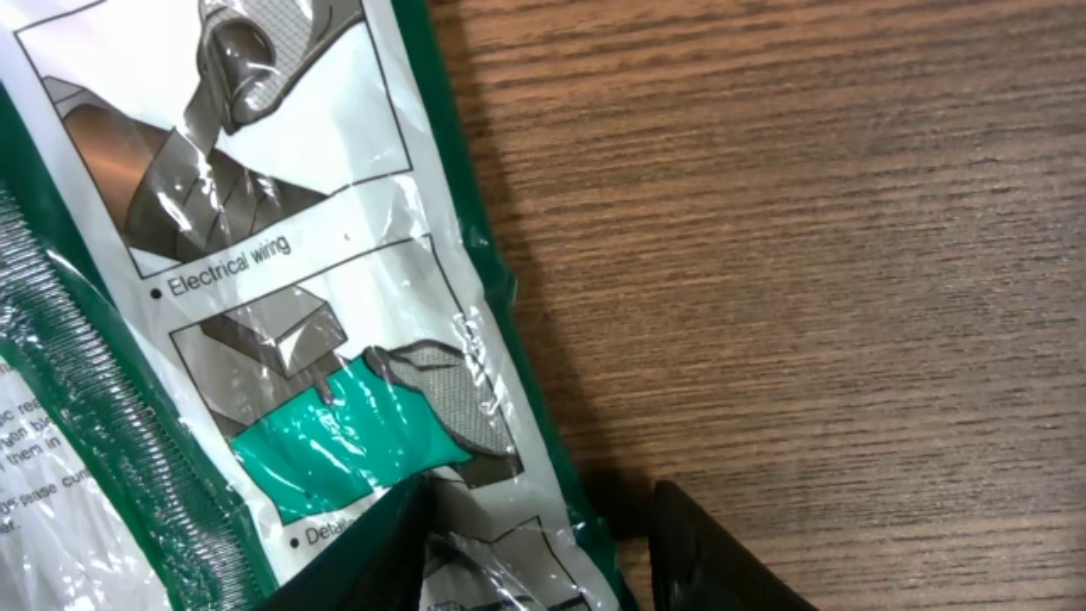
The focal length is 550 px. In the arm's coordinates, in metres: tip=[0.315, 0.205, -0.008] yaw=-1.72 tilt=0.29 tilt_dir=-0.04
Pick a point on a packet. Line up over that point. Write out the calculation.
Packet: pixel (262, 345)
Where the gripper would land: (536, 506)
Offset right in the image ≈ -0.046 m
Offset up in the image ≈ 0.028 m
Image right, in the arm's axes = (cos(yaw), sin(yaw)) = (cos(-1.72), sin(-1.72)) = (-0.149, -0.989)
Image up, in the arm's axes = (-sin(yaw), cos(yaw)) = (0.989, -0.149)
Move = offset right * image right + offset up * image up = -0.046 * (-0.149, -0.989) + 0.028 * (0.989, -0.149) = (0.035, 0.041) m
Target = tip + move = (0.315, 0.205) + (0.035, 0.041) = (0.350, 0.246) m
Distance to move = sqrt(0.035^2 + 0.041^2) = 0.054 m
Already lined up (within 0.02 m)? 0.054 >= 0.02, so no
